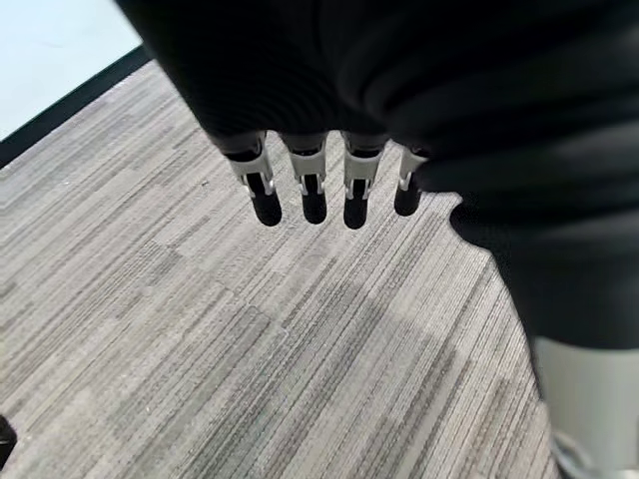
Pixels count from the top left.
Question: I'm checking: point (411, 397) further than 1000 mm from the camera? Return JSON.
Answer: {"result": false}

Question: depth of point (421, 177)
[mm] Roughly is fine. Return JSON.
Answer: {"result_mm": 70}

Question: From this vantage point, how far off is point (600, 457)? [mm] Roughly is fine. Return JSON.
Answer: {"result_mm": 77}

